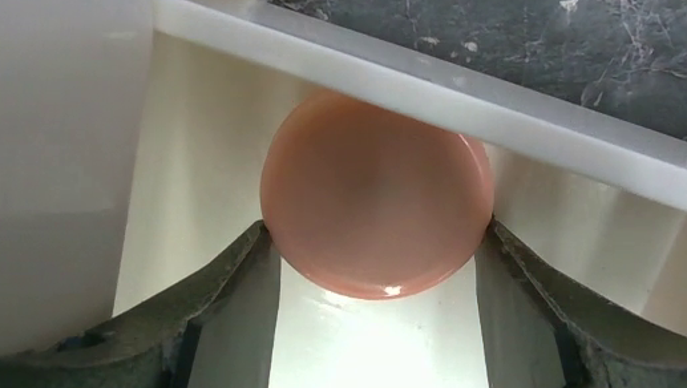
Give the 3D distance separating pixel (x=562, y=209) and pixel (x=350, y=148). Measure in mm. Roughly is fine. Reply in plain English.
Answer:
My estimate is 65 millimeters.
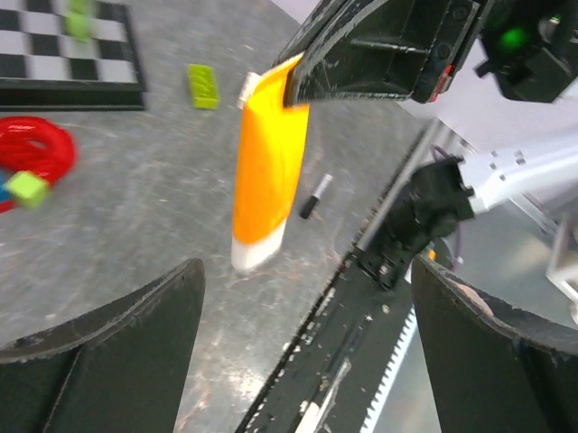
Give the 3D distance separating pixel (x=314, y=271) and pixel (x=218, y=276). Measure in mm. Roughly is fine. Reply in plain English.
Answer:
My estimate is 126 millimeters.
